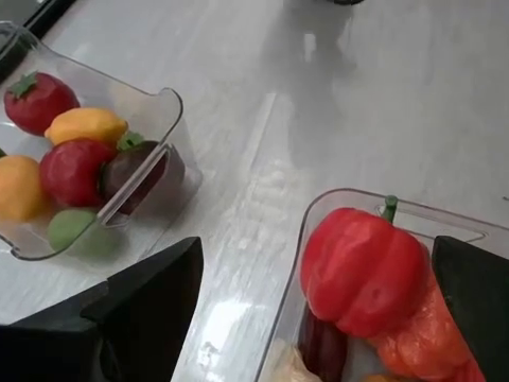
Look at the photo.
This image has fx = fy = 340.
the pepper at pixel x=364, y=258 forward distance from tips along the approach axis = 8 centimetres.
the pepper at pixel x=364, y=258 lateral side vs the fingertips = Right.
Camera frame vertical offset sign from the gripper's centerline for the pepper at pixel x=364, y=258 = Down.
